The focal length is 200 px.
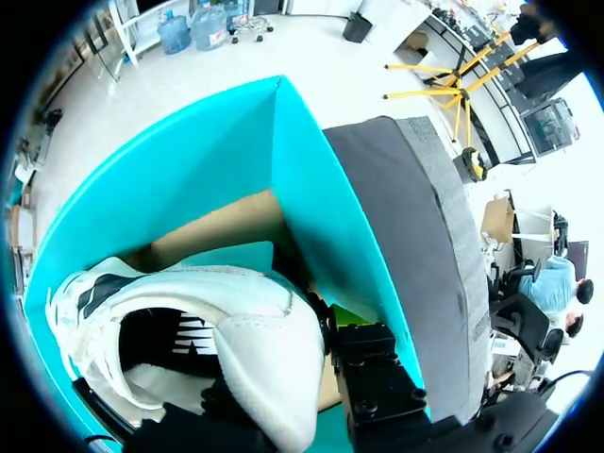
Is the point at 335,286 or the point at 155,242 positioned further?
the point at 155,242

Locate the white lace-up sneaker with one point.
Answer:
[245, 320]

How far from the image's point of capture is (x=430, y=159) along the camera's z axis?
0.26m

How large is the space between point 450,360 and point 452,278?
17.4cm

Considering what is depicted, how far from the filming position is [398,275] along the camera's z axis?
0.23m

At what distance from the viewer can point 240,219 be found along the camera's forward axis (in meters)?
0.18

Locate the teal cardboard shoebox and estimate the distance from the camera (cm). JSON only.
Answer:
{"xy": [189, 160], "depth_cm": 8.4}

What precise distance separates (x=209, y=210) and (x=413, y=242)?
0.24 metres

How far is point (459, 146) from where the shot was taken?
1.37m

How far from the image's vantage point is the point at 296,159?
3.81 inches

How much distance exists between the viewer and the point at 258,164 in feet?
0.43

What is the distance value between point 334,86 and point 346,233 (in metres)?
1.47

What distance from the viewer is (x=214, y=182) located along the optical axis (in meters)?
0.12

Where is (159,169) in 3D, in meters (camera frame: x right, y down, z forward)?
(-0.079, -0.032, 0.073)

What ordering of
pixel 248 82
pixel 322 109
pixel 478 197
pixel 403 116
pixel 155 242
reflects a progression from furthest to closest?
pixel 478 197
pixel 403 116
pixel 322 109
pixel 155 242
pixel 248 82

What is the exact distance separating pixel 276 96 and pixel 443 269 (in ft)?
0.98

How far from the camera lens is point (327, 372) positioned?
19.0 cm

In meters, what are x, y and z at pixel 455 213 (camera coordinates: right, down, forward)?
(0.230, -0.031, 0.266)

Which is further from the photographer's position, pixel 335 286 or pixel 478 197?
pixel 478 197
